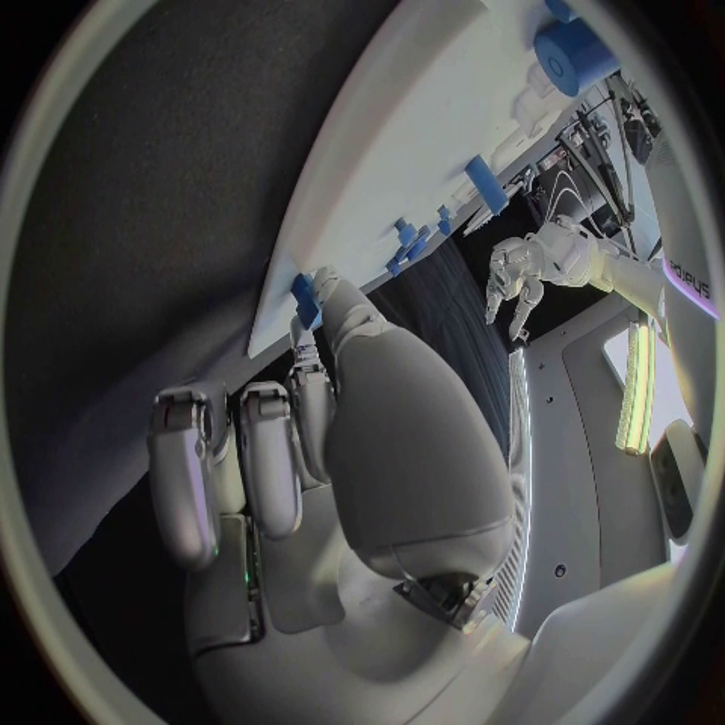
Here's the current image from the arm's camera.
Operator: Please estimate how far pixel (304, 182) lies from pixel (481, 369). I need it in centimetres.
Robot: It comes to 185.4 centimetres.
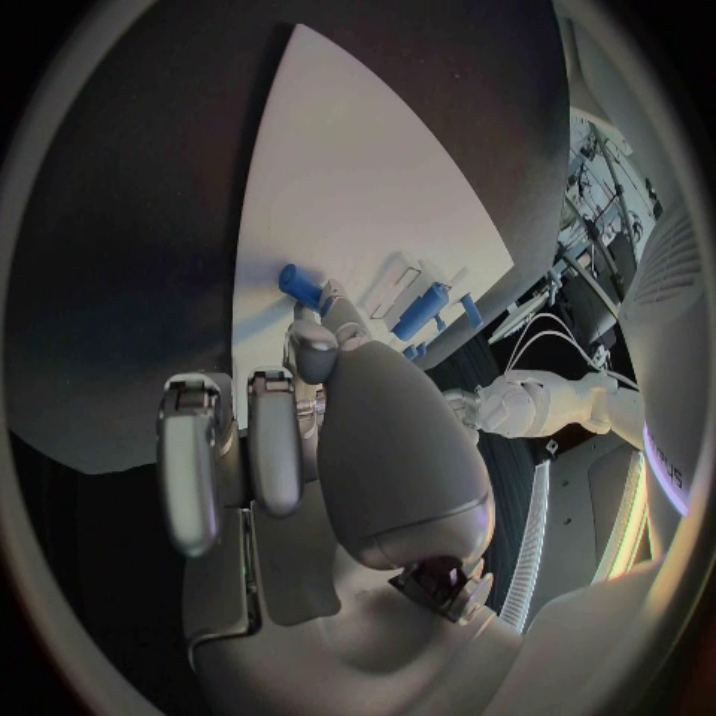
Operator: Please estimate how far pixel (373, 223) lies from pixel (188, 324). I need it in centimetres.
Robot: It comes to 12.6 centimetres.
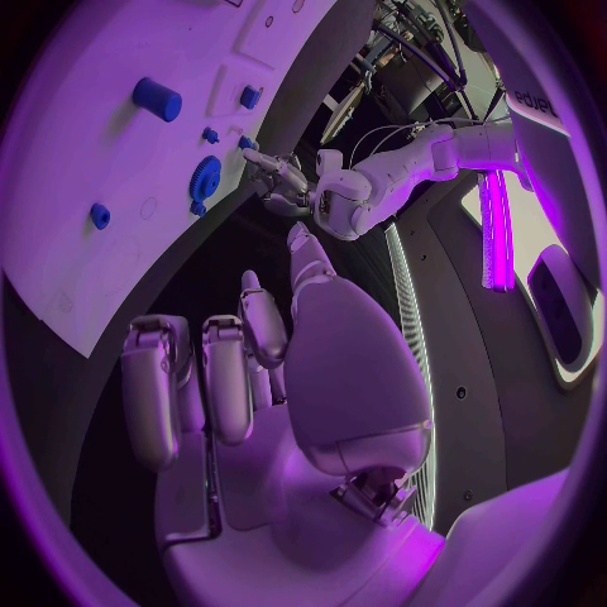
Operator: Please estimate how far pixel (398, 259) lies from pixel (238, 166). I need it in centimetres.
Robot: It comes to 250.6 centimetres.
